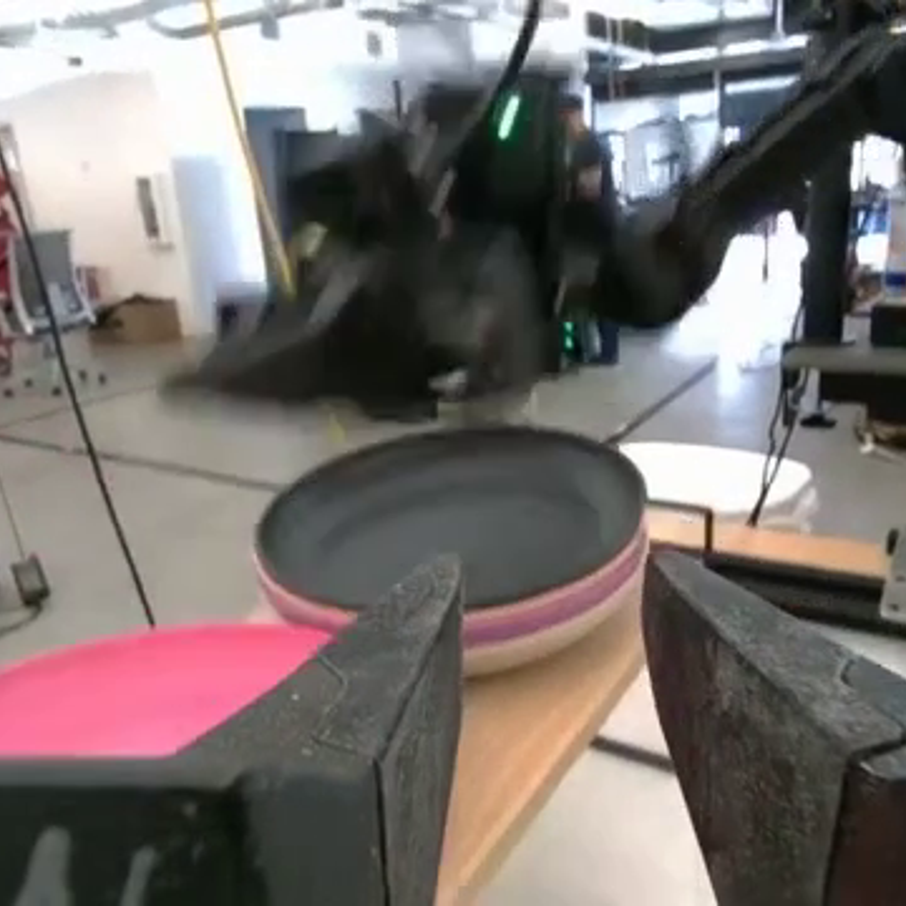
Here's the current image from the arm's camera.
Query: Does the hot pink plate seen at column 122, row 695 have to move left or right to be centred horizontally in the picture?
Result: Right.
Query: Relative position in the image: is the black plate seen at column 519, row 499 right or left of the hot pink plate seen at column 122, row 695?
Result: Right.
Query: Considering only down and up in the image, which one brings the gripper closer to the hot pink plate seen at column 122, row 695?
Result: Down.
Query: Would the fingertips move past the black plate seen at column 519, row 499 with the gripper advancing 20 centimeters? Write 1 for yes and 0 for no.
Result: 0
Query: Vertical direction only, in the image: which way is the hot pink plate seen at column 122, row 695 from the black plate seen at column 519, row 499, up or down?
Result: Down.
